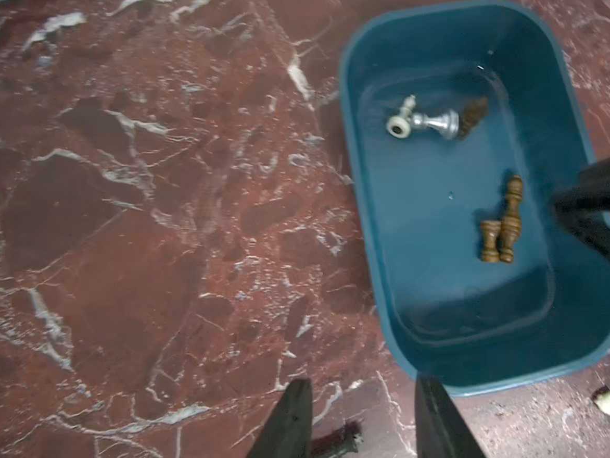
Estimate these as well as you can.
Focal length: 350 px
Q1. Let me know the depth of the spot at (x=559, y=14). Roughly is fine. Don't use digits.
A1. Twenty-eight centimetres

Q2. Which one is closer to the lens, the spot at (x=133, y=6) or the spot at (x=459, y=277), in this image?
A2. The spot at (x=459, y=277)

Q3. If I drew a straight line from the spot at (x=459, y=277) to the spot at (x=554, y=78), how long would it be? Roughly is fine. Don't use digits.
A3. Sixteen centimetres

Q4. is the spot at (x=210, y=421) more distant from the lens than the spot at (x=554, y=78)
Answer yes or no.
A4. Yes

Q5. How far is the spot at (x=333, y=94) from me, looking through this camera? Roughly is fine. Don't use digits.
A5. Thirty centimetres

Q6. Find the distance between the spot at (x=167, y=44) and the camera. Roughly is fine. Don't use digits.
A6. Thirty-two centimetres

